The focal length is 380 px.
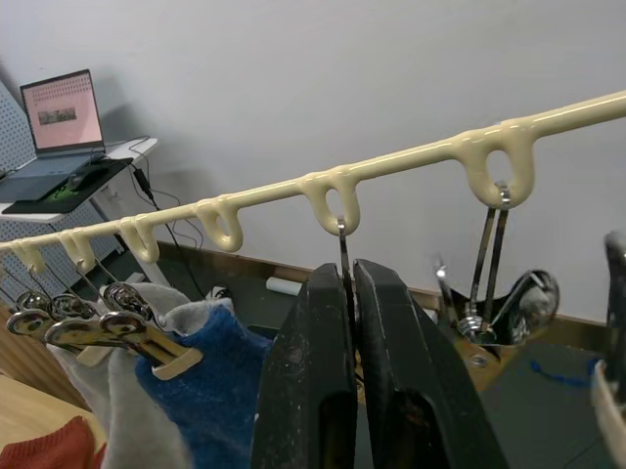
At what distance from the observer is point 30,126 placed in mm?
1194

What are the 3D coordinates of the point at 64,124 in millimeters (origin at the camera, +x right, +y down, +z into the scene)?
(-762, -325, 1152)

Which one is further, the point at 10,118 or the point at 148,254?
the point at 10,118

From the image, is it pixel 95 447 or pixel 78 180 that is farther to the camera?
pixel 78 180

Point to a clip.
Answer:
[342,256]

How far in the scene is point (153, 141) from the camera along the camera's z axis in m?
1.11

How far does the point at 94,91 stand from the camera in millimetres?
1114

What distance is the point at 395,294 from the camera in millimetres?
77

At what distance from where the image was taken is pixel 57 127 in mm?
1162

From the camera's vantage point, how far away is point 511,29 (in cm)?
65.9

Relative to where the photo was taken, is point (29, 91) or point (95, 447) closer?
point (95, 447)

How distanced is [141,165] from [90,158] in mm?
171

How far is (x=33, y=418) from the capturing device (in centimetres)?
39.3

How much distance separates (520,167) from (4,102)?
1.73 m

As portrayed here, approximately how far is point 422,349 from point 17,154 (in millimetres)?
1718

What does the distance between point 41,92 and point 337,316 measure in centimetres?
143.8

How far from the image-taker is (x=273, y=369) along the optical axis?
6.5 cm

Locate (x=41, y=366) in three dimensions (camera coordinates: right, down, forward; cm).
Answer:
(-34.5, 17.2, 47.7)
